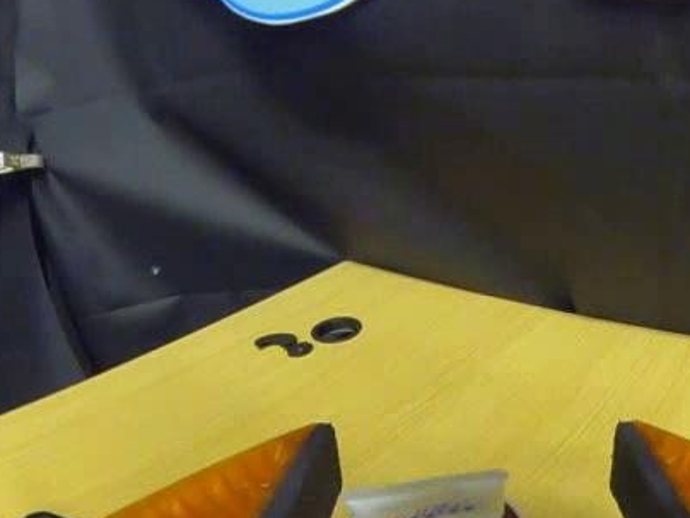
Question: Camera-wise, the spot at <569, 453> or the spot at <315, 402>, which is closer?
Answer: Should be the spot at <569, 453>.

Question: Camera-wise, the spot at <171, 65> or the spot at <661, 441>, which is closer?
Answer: Should be the spot at <661, 441>.

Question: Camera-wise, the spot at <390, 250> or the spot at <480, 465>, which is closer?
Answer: Should be the spot at <480, 465>.

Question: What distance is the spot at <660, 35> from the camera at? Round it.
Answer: Looks like 26 cm.

